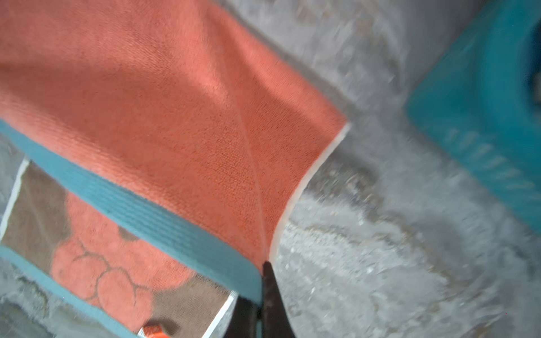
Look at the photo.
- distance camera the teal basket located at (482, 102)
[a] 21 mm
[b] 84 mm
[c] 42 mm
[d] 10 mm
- b
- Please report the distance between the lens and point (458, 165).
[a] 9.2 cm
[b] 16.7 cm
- b
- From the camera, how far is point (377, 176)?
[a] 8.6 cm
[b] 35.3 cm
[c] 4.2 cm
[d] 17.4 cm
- d
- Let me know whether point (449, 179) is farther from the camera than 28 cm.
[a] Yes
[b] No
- b
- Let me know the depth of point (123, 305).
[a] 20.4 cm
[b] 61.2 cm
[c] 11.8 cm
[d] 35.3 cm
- a
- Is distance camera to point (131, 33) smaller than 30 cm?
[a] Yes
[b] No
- a
